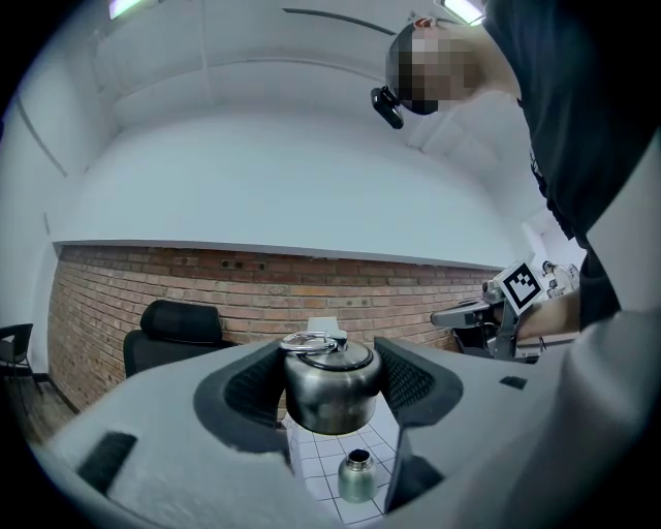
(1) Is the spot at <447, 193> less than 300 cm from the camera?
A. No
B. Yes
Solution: B. Yes
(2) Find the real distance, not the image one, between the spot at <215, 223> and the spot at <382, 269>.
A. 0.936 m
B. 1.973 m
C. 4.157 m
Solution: A. 0.936 m
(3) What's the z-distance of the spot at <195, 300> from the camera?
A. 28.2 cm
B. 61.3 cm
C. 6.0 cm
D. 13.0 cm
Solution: B. 61.3 cm
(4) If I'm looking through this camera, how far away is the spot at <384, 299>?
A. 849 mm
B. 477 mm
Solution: A. 849 mm
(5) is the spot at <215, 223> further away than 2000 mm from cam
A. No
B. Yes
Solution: A. No
